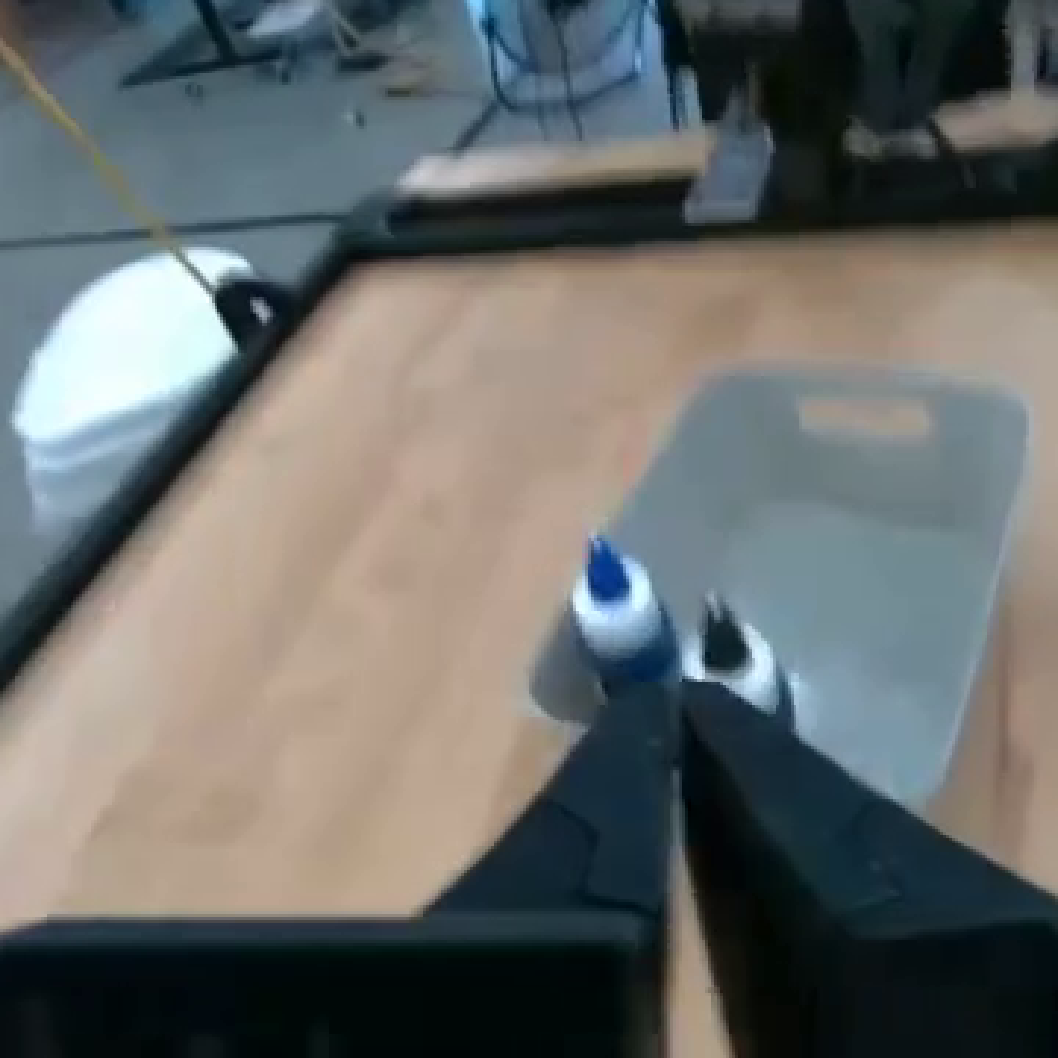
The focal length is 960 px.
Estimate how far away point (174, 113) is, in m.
3.885
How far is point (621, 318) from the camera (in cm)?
61.8
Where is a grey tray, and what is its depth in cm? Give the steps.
Pixel: (821, 501)
Edges: (627, 502), (991, 608)
Size in the image = sqrt((991 - 627)^2 + (608 - 502)^2) = 379 px
True size ≈ 16.0 cm
Distance from the camera = focal length * true size / size in the image = 960 * 16.0 / 379 = 40.5 cm
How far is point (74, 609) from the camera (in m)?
0.547
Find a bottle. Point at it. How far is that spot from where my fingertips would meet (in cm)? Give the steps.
Where the fingertips would meet: at (660, 706), depth ≈ 11.0 cm
Bottle: at (627, 633), depth ≈ 31.9 cm
Forward = object depth - fingertip depth = 31.9 - 11.0 = 20.9 cm
Right of the fingertips ≈ 0.8 cm
Down from the fingertips ≈ 1.2 cm
Distance = sqrt(forward^2 + right^2 + down^2) = sqrt(20.9^2 + 0.8^2 + 1.2^2) = 20.9 cm
